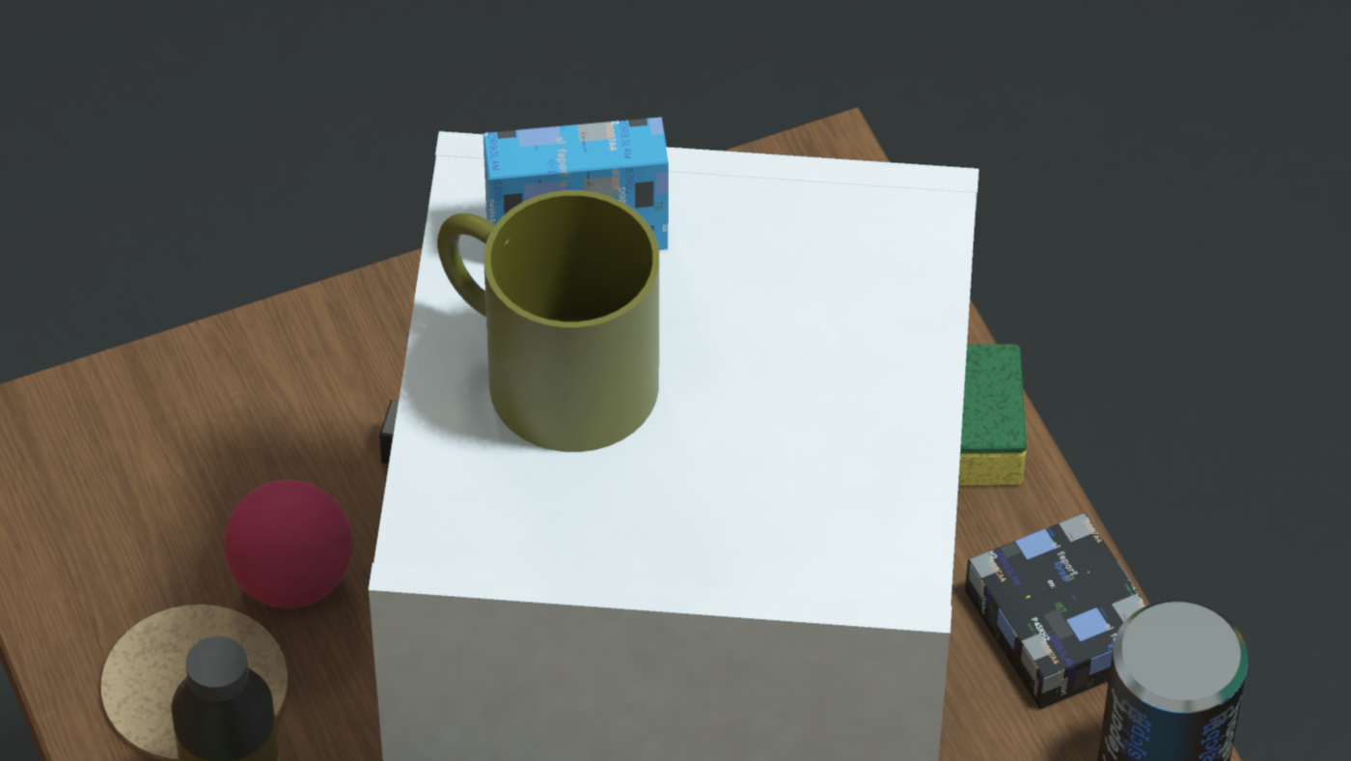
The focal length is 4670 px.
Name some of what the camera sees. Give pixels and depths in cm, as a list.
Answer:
- ball (288, 544): 239.6 cm
- bottle (223, 707): 227.8 cm

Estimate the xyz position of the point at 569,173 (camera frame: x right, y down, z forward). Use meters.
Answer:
(-0.049, -0.096, 2.157)

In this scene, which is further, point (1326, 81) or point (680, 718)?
point (1326, 81)

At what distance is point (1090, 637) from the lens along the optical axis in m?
2.400

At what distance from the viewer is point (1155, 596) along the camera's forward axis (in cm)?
325.4

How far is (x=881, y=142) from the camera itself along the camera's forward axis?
11.497 feet

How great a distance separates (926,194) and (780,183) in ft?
0.231

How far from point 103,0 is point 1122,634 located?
4.962 feet

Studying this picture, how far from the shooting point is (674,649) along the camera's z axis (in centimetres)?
210.8

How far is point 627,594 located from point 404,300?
516 mm

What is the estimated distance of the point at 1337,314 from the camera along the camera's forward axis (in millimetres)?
3407

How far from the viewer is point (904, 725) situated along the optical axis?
214.1cm

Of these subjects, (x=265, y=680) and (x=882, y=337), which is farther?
(x=265, y=680)

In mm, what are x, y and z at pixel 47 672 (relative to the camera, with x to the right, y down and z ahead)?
(-325, 151, 2420)

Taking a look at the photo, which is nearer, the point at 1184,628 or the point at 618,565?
the point at 618,565

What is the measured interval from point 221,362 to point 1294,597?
0.996 m

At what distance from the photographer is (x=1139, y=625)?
7.525 ft

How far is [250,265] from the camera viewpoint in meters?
3.430
